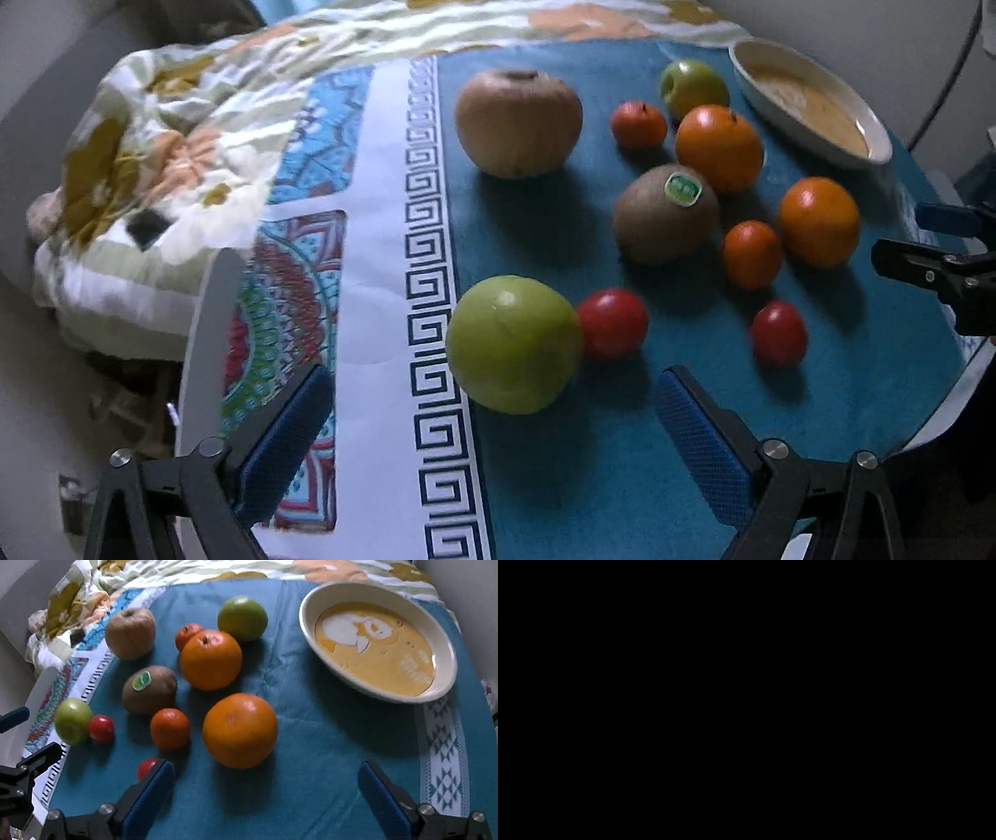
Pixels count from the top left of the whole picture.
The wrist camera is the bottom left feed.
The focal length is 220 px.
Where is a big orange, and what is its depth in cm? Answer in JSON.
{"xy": [240, 730], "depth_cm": 14.6}
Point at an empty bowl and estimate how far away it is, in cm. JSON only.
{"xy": [447, 656], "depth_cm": 19.2}
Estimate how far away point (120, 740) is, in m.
0.192
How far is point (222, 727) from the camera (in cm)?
14.9
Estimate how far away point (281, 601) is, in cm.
28.8
